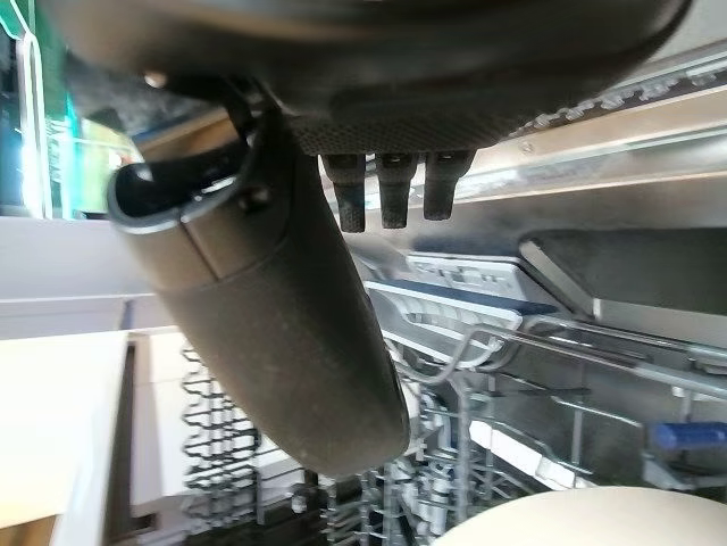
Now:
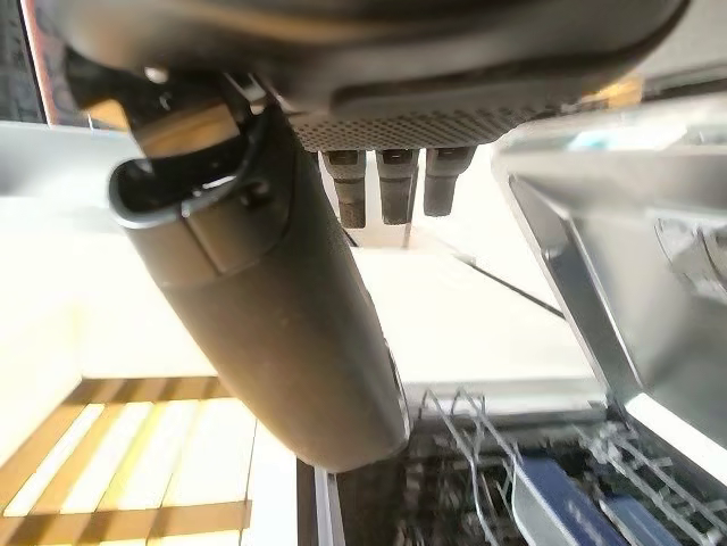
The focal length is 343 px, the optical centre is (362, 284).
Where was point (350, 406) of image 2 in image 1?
on the gripper
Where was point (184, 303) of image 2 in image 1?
on the gripper
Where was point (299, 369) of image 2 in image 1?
moved
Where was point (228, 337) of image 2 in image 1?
on the gripper
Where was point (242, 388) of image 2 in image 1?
on the gripper
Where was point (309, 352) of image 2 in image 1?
moved
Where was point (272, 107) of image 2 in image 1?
on the gripper
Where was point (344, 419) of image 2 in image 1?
on the gripper
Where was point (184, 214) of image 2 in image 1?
on the gripper
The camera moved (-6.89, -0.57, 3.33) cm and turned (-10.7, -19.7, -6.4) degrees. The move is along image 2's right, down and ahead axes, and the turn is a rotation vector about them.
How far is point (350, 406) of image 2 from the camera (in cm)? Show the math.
Same point in image 1: it moves with the camera, so can't triangulate
Estimated depth ≈ 8.1 cm
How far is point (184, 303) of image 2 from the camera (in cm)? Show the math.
Same point in image 1: it moves with the camera, so can't triangulate
Estimated depth ≈ 6.8 cm
